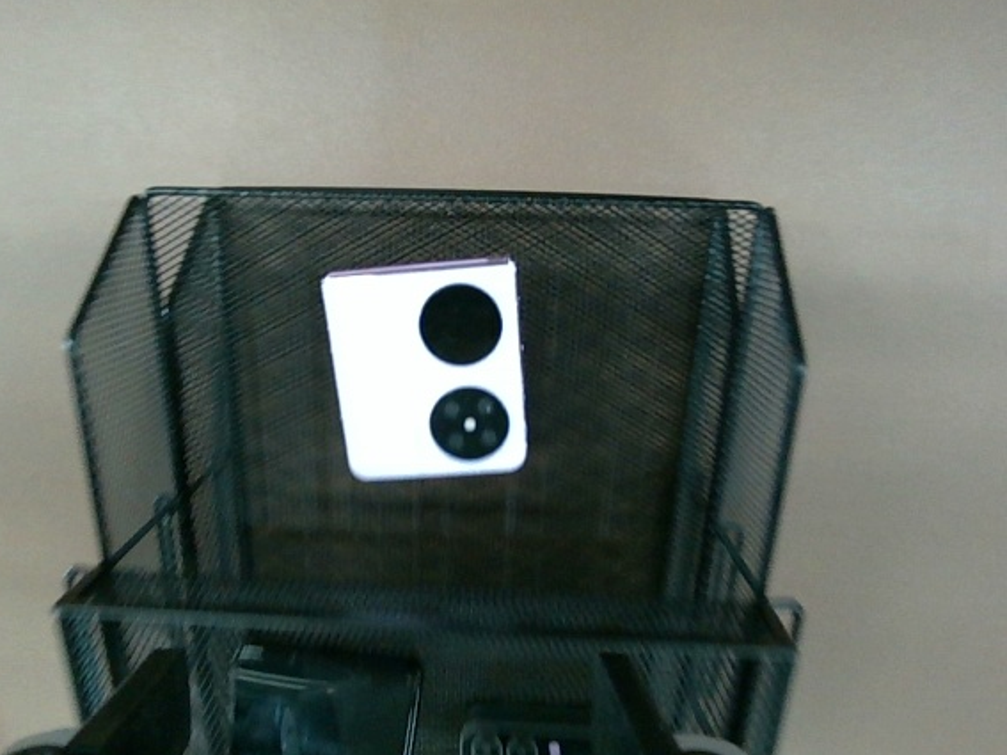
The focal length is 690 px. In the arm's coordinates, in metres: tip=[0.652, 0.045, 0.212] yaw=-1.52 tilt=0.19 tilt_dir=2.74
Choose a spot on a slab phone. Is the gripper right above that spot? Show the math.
Slab phone: pixel (317, 747)
Spot straight below the gripper: (438, 480)
Error right in the picture ≈ -0.045 m
Error up in the picture ≈ -0.090 m
Picture right, in the arm's axes = (cos(yaw), sin(yaw)) = (cos(-1.52), sin(-1.52)) = (0.051, -0.999)
Picture up, in the arm's axes = (-sin(yaw), cos(yaw)) = (0.999, 0.051)
Move = error right · picture right + error up · picture up = -0.045 · (0.051, -0.999) + (-0.090) · (0.999, 0.051) = (-0.092, 0.040) m
Goal = tip + move = (0.652, 0.045) + (-0.092, 0.040) = (0.560, 0.085) m
Distance to move = √((-0.092)² + 0.040²) = 0.100 m
Lined up (within 0.02 m)? 0.100 ≥ 0.02, so no
